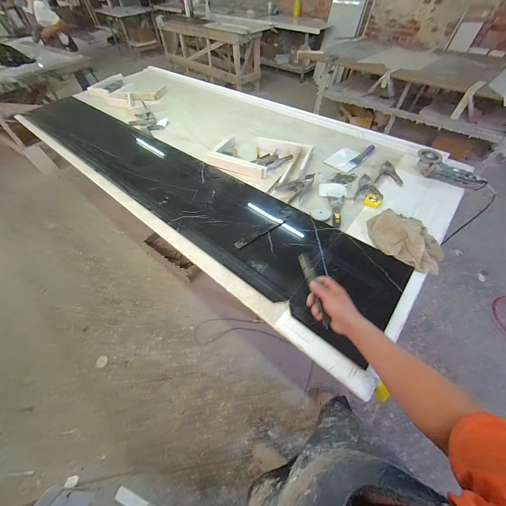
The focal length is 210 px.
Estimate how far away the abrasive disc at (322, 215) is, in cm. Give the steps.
Edge pixels: (310, 214), (331, 214)
Physical size ≈ 8.5 cm
Size in the image = 331 - 310 = 21 px
Distance = focal length × physical size / size in the image = 210 × 8.5 / 21 = 85.0 cm
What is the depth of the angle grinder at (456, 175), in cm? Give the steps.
Edge pixels: (418, 150), (482, 188)
Physical size ≈ 32.2 cm
Size in the image = √((482 - 418)² + (188 - 150)²) = 74 px
Distance = focal length × physical size / size in the image = 210 × 32.2 / 74 = 91.4 cm
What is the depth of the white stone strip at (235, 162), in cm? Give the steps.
Edge pixels: (223, 141), (263, 179)
Physical size ≈ 27.6 cm
Size in the image = √((263 - 223)² + (179 - 141)²) = 55 px
Distance = focal length × physical size / size in the image = 210 × 27.6 / 55 = 105.4 cm
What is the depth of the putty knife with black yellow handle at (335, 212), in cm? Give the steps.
Edge pixels: (335, 196), (335, 228)
Physical size ≈ 12.9 cm
Size in the image = 228 - 196 = 32 px
Distance = focal length × physical size / size in the image = 210 × 12.9 / 32 = 84.7 cm
